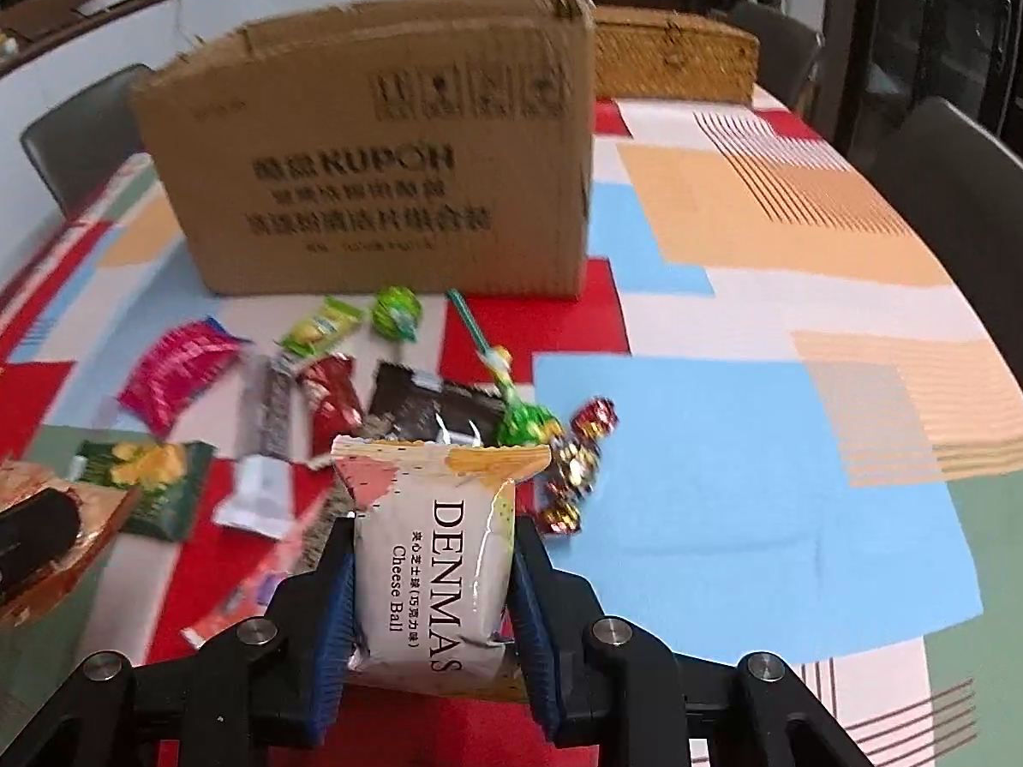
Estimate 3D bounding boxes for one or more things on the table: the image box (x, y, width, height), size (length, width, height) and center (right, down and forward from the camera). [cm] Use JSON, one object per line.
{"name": "gold wrapped candy", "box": [535, 398, 83, 138], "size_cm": [5.7, 2.0, 1.9], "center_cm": [2.5, 3.3, 20.8]}
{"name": "green lollipop", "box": [447, 289, 116, 157], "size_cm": [6.0, 2.2, 3.6], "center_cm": [-0.8, 0.7, 22.0]}

